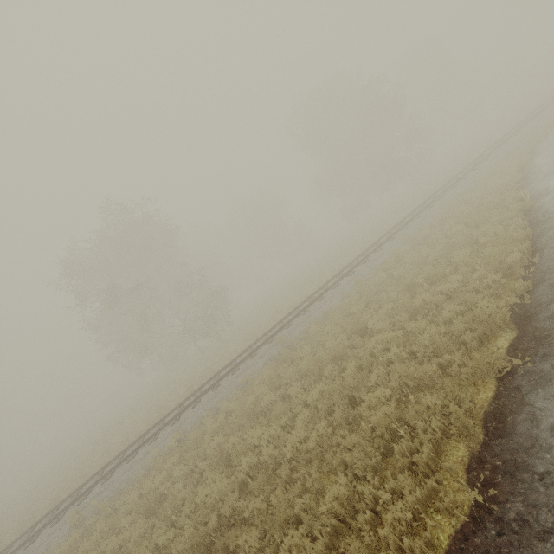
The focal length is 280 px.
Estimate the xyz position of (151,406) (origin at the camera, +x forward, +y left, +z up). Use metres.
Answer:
(22.12, 9.99, -10.34)

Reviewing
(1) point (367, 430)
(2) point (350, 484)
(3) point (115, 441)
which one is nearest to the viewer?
(2) point (350, 484)

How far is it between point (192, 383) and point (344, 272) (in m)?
13.1

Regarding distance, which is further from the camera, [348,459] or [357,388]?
[357,388]

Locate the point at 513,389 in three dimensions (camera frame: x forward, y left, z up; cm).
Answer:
(481, -411, -196)

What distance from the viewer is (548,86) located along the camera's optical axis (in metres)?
34.9

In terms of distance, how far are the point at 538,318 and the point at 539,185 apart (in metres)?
9.48

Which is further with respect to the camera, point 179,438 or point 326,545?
point 179,438

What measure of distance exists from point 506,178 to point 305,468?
51.0ft

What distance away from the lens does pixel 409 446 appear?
188 inches

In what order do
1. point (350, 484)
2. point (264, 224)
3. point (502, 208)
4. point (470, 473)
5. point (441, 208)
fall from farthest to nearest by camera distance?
point (264, 224) → point (441, 208) → point (502, 208) → point (350, 484) → point (470, 473)

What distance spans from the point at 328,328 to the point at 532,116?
24.8 meters

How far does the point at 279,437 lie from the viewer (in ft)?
25.2

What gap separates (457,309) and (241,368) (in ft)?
33.9

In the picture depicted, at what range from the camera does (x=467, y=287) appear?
7699mm

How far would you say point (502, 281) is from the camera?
277 inches

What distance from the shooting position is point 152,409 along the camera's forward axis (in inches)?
840

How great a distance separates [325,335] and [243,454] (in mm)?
5435

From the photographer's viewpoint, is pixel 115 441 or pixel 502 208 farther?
pixel 115 441
